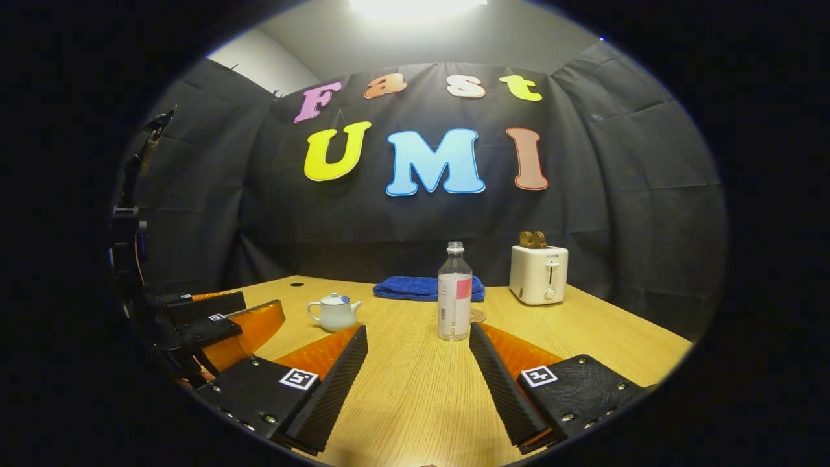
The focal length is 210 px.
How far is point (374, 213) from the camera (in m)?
0.747
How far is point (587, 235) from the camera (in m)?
0.639
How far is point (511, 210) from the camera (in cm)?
69.3
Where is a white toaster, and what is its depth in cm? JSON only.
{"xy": [537, 263], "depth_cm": 44.2}
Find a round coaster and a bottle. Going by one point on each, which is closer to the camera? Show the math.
Round coaster: pixel (476, 315), depth ~ 43.4 cm
Bottle: pixel (456, 271), depth ~ 32.6 cm
Depths: 32.6 < 43.4
Answer: bottle
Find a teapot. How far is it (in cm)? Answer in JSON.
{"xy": [338, 310], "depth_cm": 34.7}
